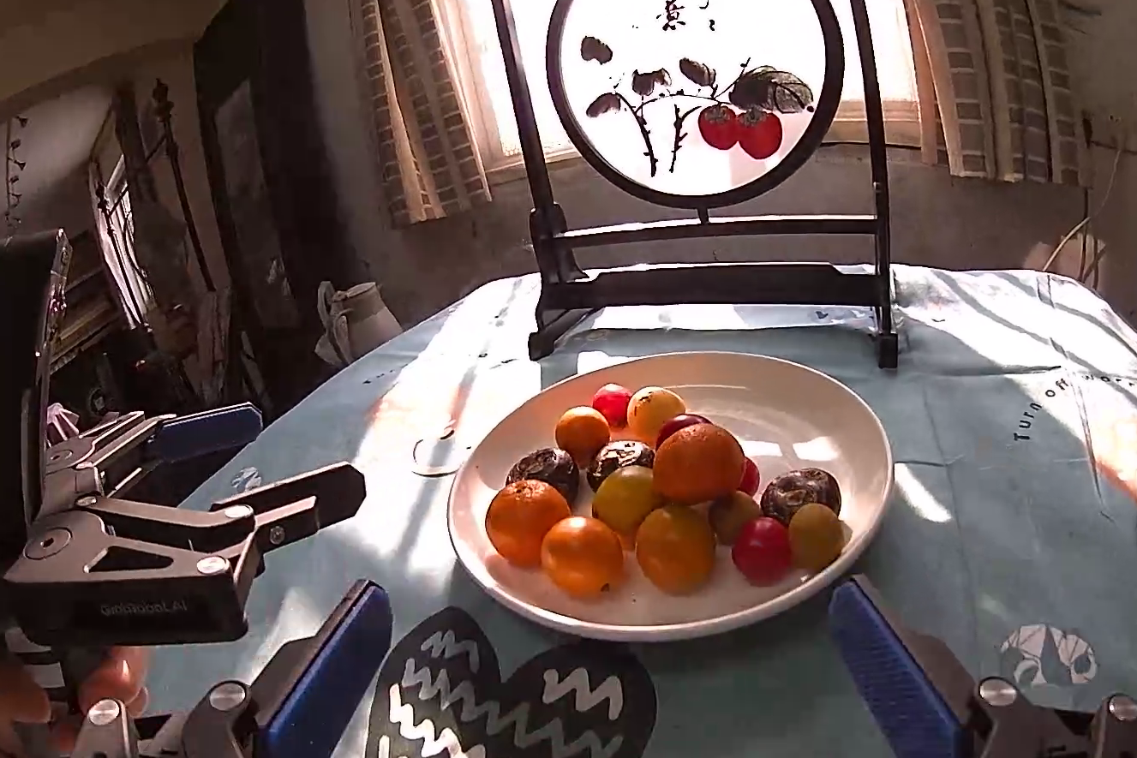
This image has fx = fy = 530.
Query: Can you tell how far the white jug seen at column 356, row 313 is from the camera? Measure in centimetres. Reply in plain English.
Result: About 104.1 cm.
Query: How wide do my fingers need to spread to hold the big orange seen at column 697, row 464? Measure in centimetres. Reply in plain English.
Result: I'd put it at 4.5 cm.
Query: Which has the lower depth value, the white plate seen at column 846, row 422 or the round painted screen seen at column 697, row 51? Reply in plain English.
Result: The white plate.
